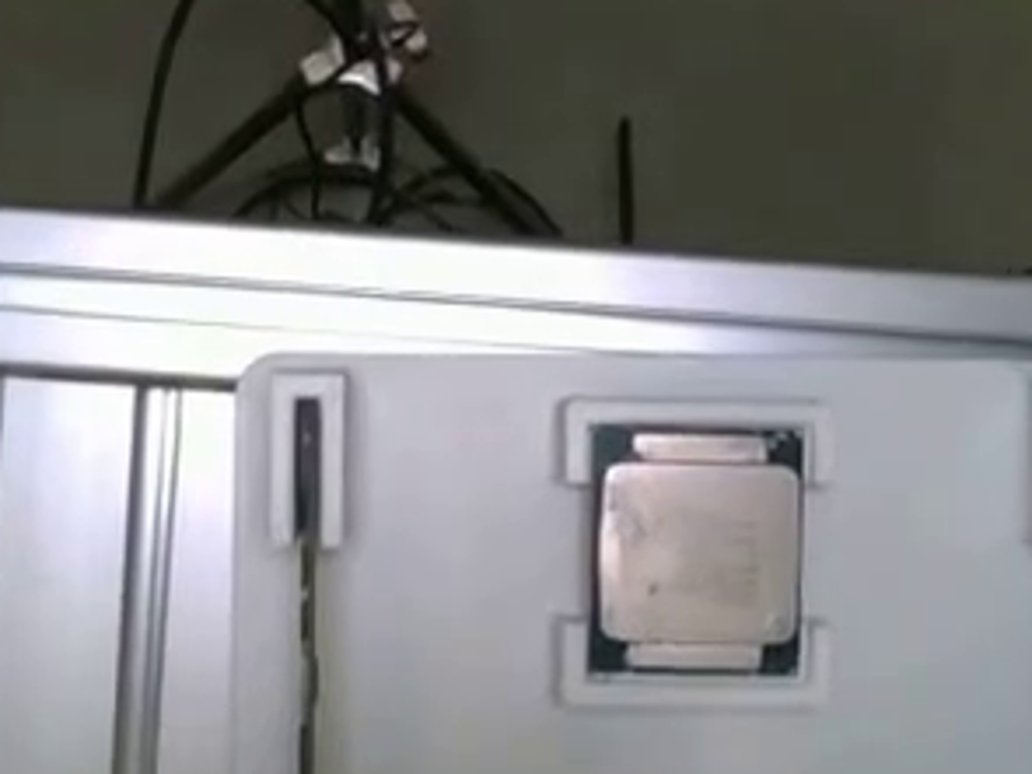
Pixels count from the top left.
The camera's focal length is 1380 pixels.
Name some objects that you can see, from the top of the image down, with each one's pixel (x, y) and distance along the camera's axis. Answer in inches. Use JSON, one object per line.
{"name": "black cable", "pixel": [274, 190], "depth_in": 41.9}
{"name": "black cable", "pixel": [393, 208], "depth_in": 43.8}

